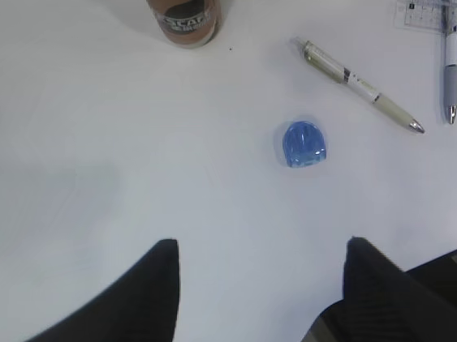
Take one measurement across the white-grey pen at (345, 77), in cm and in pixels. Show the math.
True span ≈ 14.3 cm
Opposite edges: (298, 44), (423, 133)
Span in the image = √((423 − 298)² + (133 − 44)²) = 153 px
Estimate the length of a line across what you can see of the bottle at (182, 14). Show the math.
True span ≈ 5.9 cm
Opposite edges: (153, 14), (220, 14)
Span in the image = 220 − 153 = 67 px
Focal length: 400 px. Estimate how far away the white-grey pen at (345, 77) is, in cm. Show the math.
Depth = focal length × true span / span in the image = 400 × 14.3 / 153 = 37.4 cm
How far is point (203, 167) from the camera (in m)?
0.371
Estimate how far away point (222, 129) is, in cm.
37.5
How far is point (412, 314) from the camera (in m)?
0.078
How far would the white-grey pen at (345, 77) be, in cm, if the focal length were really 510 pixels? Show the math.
Depth = focal length × true span / span in the image = 510 × 14.3 / 153 = 47.7 cm
